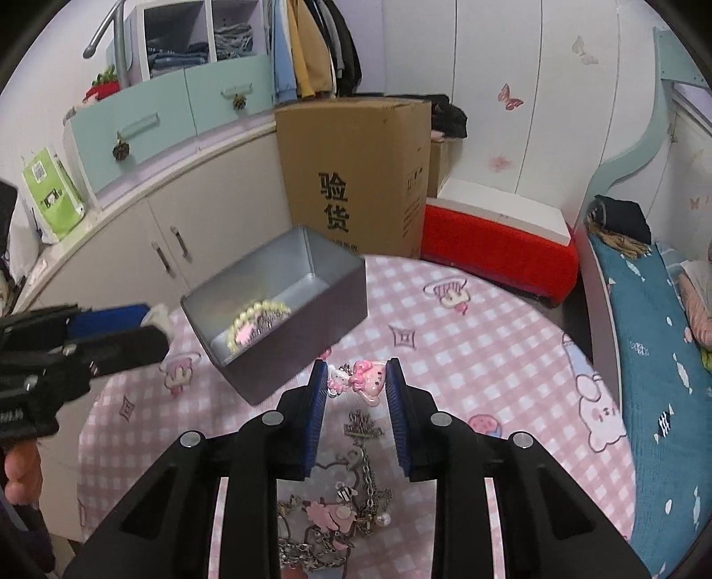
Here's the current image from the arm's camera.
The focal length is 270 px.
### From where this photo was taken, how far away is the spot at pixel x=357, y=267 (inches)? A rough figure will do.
roughly 9 in

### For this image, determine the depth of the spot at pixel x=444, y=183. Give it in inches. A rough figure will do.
roughly 47 in

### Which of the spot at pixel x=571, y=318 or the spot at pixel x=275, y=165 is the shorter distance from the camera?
the spot at pixel x=275, y=165

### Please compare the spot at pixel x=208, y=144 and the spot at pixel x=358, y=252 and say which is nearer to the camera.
the spot at pixel x=208, y=144

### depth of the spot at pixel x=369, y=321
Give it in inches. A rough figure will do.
roughly 10 in

